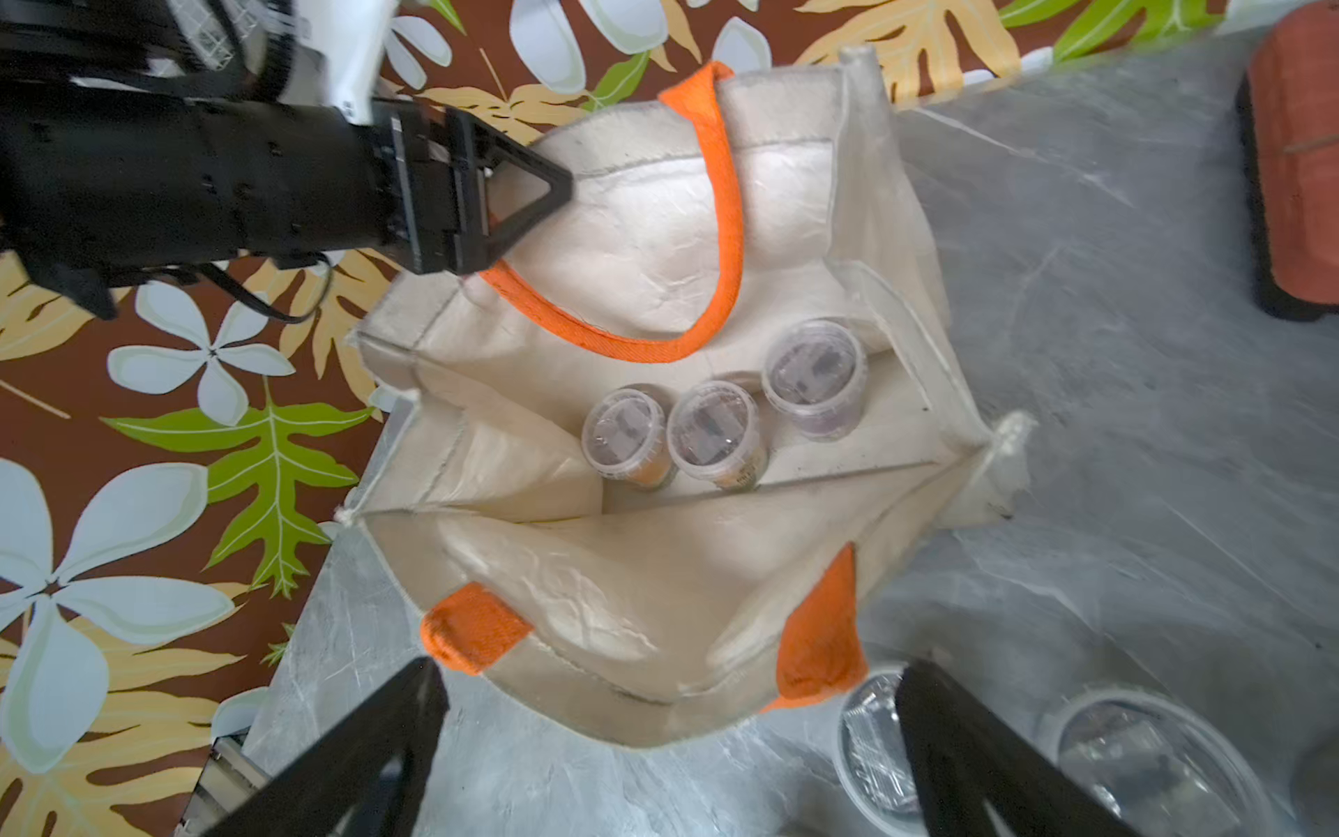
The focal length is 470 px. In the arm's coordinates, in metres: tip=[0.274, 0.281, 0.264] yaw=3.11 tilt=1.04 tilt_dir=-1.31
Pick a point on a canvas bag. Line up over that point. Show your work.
Canvas bag: pixel (657, 614)
Spot straight below the gripper: (771, 691)
Error right in the image ≈ -0.073 m
Error up in the image ≈ 0.034 m
Image right, in the arm's axes = (cos(yaw), sin(yaw)) = (cos(3.11), sin(3.11)) = (-1.000, 0.032)
Image up, in the arm's axes = (-sin(yaw), cos(yaw)) = (-0.032, -1.000)
Move = error right × image right + error up × image up = -0.073 × (-1.000, 0.032) + 0.034 × (-0.032, -1.000) = (0.072, -0.036) m
Target = tip + move = (0.274, 0.281) + (0.072, -0.036) = (0.346, 0.245) m
Distance to move = √(0.072² + (-0.036)²) = 0.080 m
Lined up before moving (within 0.02 m)? 0.080 ≥ 0.02, so no
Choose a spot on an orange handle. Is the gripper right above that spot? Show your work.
Orange handle: pixel (690, 97)
Spot straight below the gripper: (771, 691)
Error right in the image ≈ 0.007 m (as if seen from straight overhead; perspective puts the point's pixel left of the landing spot)
Error up in the image ≈ 0.200 m
Image right, in the arm's axes = (cos(yaw), sin(yaw)) = (cos(3.11), sin(3.11)) = (-1.000, 0.032)
Image up, in the arm's axes = (-sin(yaw), cos(yaw)) = (-0.032, -1.000)
Move = error right × image right + error up × image up = 0.007 × (-1.000, 0.032) + 0.200 × (-0.032, -1.000) = (-0.013, -0.200) m
Target = tip + move = (0.274, 0.281) + (-0.013, -0.200) = (0.261, 0.081) m
Distance to move = √((-0.013)² + (-0.200)²) = 0.200 m
Lined up (within 0.02 m)? 0.200 ≥ 0.02, so no
